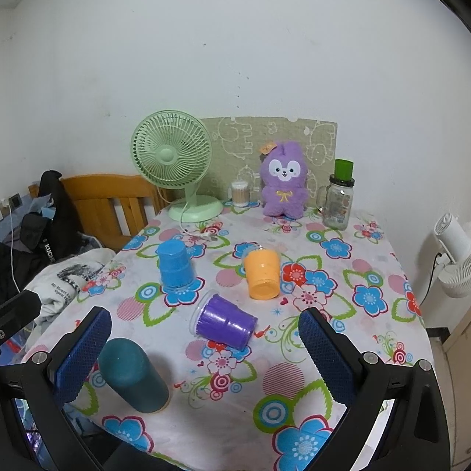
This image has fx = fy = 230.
Q1. From the camera's view, would pushing the blue cup @ x=176, y=269 on its left side make it slide toward the purple plush toy?
[A] yes [B] no
A1. [A] yes

Q2. Which side of the blue cup @ x=176, y=269, right or left in the camera view, faces away from the purple plush toy?
[A] right [B] left
A2. [B] left

Q3. Would a sticker reading 'bigger of the pair' be misplaced if it went on the purple plush toy rather than the blue cup @ x=176, y=269?
[A] no [B] yes
A3. [A] no

Q4. If a lidar swept both from the same distance, which of the orange cup @ x=262, y=262 or the purple plush toy would it hit with fewer beams?
[A] the purple plush toy [B] the orange cup
A4. [B] the orange cup

